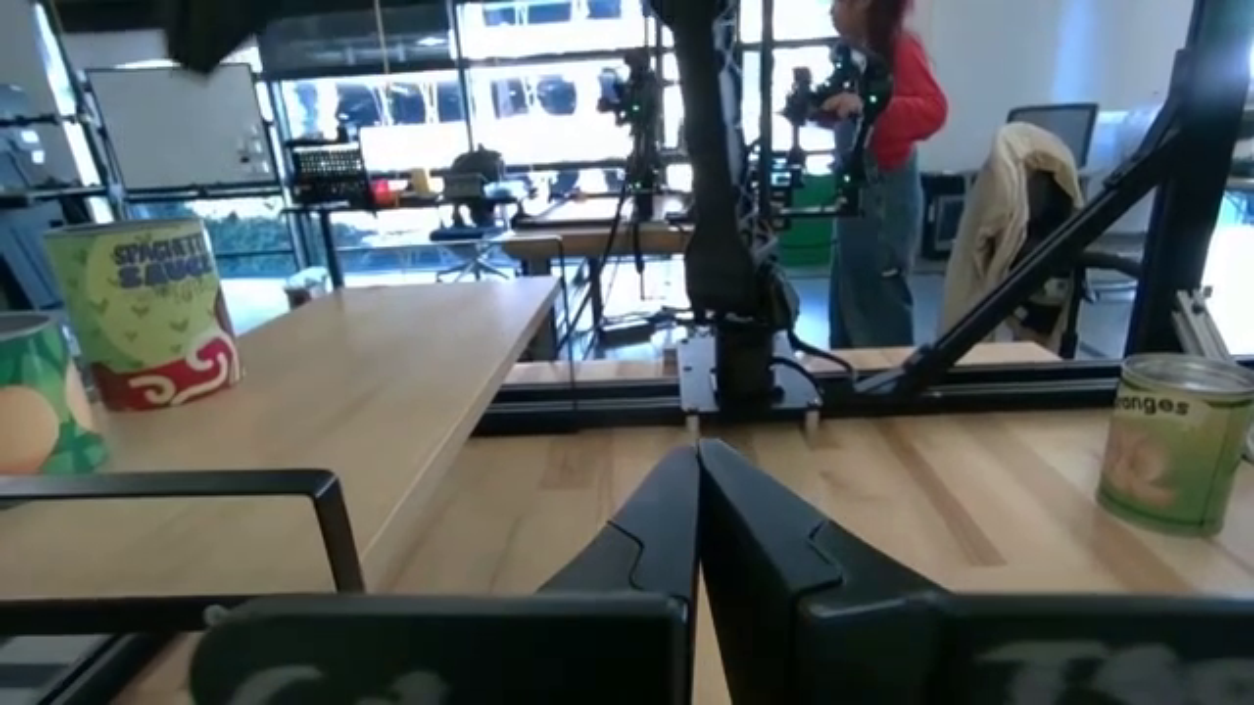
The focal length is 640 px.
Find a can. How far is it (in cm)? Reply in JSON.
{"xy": [1182, 414], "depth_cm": 37.3}
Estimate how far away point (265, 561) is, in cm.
18.2
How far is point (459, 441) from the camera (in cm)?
26.7
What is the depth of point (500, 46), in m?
3.603
